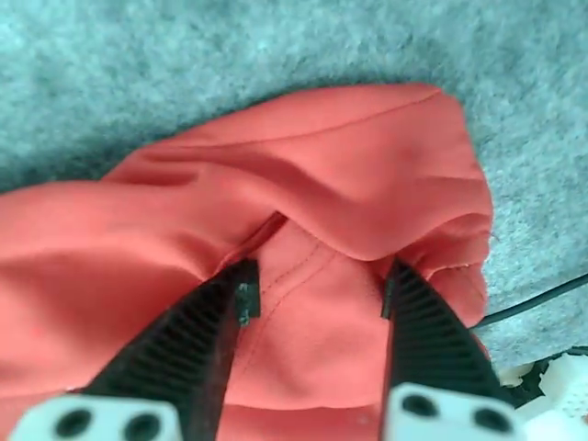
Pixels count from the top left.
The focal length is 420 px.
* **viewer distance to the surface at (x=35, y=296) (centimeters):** 11.0
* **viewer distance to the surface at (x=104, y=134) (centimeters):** 10.9
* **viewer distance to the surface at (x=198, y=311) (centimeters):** 10.6
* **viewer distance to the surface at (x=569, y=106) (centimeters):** 12.9
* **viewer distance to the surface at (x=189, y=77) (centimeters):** 10.3
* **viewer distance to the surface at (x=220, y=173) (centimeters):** 10.8
